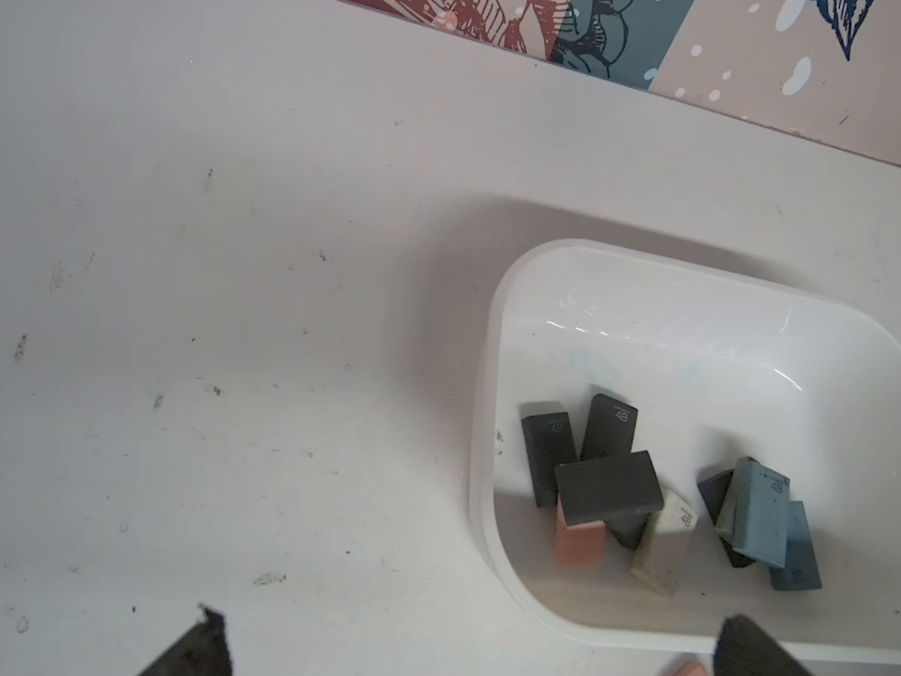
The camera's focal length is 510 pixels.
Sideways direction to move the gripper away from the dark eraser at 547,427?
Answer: Left.
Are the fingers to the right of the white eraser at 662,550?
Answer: No.
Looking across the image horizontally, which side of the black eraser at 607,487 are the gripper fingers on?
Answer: Left.
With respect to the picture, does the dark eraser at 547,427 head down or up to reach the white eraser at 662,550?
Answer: Down.
